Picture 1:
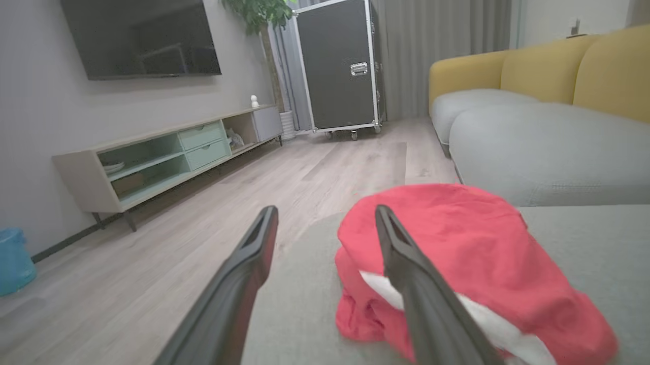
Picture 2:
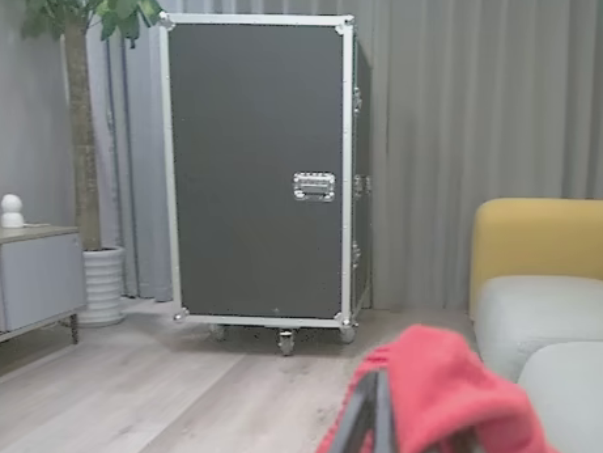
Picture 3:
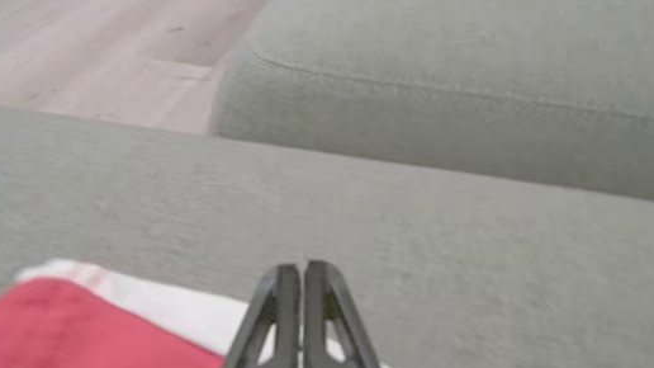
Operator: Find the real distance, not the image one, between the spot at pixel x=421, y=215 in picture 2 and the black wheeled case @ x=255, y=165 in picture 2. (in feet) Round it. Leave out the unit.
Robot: 4
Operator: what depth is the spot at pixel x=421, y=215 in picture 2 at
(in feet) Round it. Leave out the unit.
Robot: 12
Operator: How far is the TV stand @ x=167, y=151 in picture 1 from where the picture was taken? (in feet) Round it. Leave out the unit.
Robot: 6
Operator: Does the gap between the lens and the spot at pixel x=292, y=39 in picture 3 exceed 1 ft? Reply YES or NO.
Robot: YES
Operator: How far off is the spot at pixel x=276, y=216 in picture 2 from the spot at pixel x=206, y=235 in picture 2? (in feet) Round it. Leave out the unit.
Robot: 1
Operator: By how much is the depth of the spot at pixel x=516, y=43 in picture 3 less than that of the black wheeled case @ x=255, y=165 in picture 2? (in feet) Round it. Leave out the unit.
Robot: 7
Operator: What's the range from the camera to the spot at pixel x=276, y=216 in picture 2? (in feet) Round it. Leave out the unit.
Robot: 8
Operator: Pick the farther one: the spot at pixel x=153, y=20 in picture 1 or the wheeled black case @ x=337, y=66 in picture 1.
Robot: wheeled black case @ x=337, y=66 in picture 1
